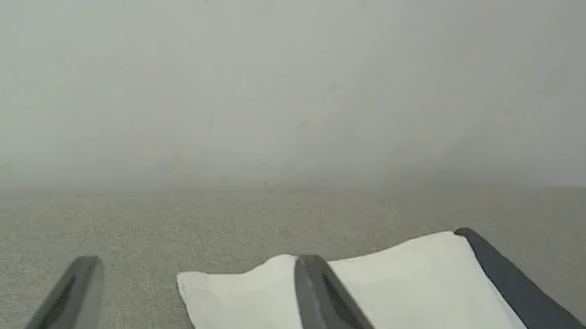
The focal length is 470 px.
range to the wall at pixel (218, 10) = 40 centimetres
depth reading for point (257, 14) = 41 centimetres
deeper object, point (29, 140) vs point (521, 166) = Point (521, 166)
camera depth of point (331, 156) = 55 centimetres
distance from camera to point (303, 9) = 42 centimetres
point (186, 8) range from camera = 39 centimetres
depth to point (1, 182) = 43 centimetres
